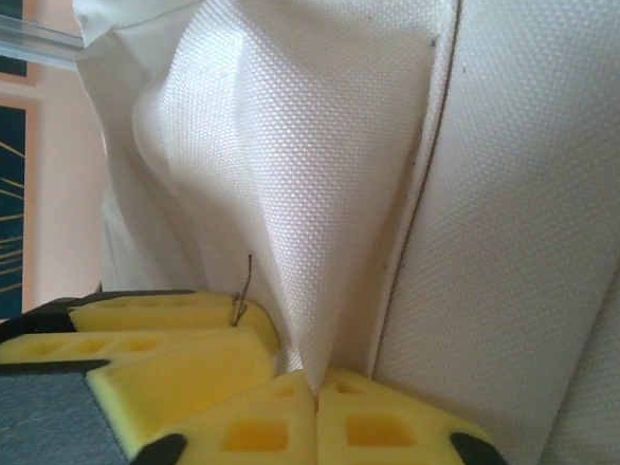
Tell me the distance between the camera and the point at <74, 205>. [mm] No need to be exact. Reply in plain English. The range from the camera to the point at <74, 205> is 632 mm.
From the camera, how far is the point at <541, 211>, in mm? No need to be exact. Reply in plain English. The image puts the point at <541, 211> at a depth of 62 mm.
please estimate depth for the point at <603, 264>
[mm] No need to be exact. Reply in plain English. Seen from the camera, the point at <603, 264> lies at a depth of 60 mm.
